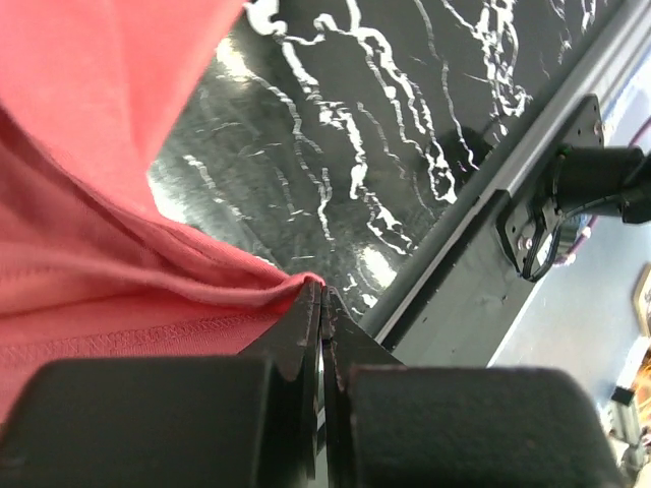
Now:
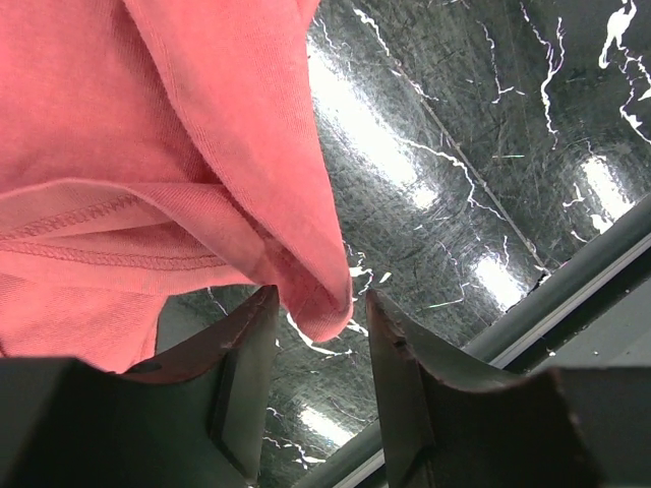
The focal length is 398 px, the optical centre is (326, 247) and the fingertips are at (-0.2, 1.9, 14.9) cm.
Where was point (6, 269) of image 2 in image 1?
out of view
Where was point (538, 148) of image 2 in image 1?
[323, 251]
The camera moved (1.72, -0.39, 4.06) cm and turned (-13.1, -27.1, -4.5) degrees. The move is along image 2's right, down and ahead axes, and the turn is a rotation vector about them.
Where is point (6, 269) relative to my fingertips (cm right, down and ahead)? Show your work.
Same point in image 1: out of view, so can't triangulate
Estimated depth ~ 13.2 cm
Right of the camera ~ -10.8 cm
Down from the camera ~ 0.7 cm
From the fingertips = (right, down, depth) - fingertips = (-10.8, 0.7, 13.2) - (-0.2, 1.9, 14.9) = (-10.6, -1.2, -1.7) cm
Is that point where the fingertips would close? no
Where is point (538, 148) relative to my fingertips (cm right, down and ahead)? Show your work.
Same point in image 1: (323, 251)
Lens distortion: small
Without the rotation = (323, 251) rotated by (13.1, 27.1, 4.5) degrees = (533, 160)
Disparity in y = 160 - 148 = 12 px
Pixels from centre = 160 - 247 = -87 px
Depth = (focal length * move down - pixels from centre * move ahead) / disparity = (398 * (-0.39) - (-87) * 4.06) / 12 = (-155.22 - (-353.22)) / 12 = 198 / 12 = 16.5 cm
Right of the camera = (x - centre x) * depth / focal length = (538 - 326) * 16.5 / 398 = 8.8 cm
Down from the camera = (y - centre y) * depth / focal length = (148 - 247) * 16.5 / 398 = -4.1 cm
From the fingertips = (right, down, depth) - fingertips = (8.8, -4.1, 16.5) - (-0.2, 1.9, 14.9) = (9.0, -6.0, 1.6) cm
Is that point where the fingertips would close? no
